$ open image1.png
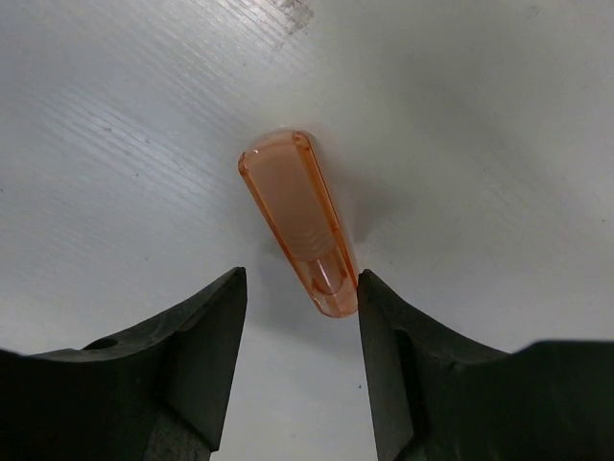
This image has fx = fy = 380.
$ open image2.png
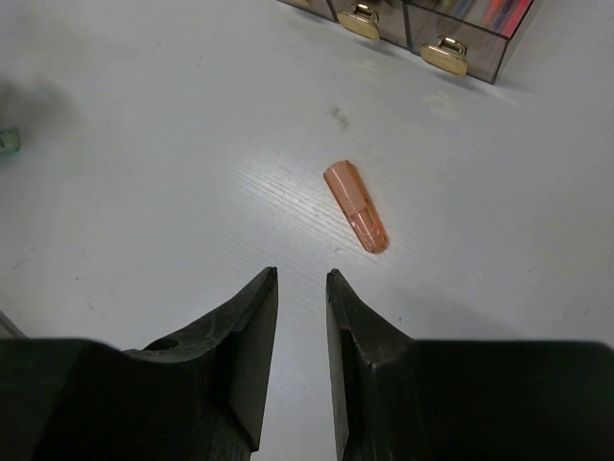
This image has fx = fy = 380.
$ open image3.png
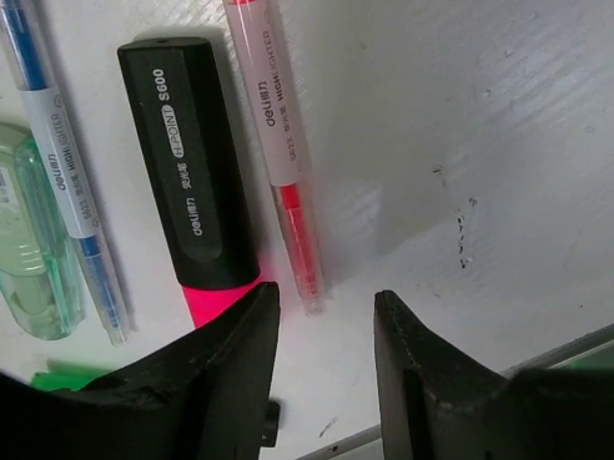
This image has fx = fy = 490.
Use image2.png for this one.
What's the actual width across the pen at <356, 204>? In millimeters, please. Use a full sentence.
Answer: From the image, the width of the pen at <356, 204> is estimated at 25 millimeters.
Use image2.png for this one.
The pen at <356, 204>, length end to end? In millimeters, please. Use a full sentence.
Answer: The maximum extent of the pen at <356, 204> is roughly 87 millimeters.
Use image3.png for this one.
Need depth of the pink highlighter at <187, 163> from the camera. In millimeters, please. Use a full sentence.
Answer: Looking through the camera, the pink highlighter at <187, 163> is about 133 millimeters away.
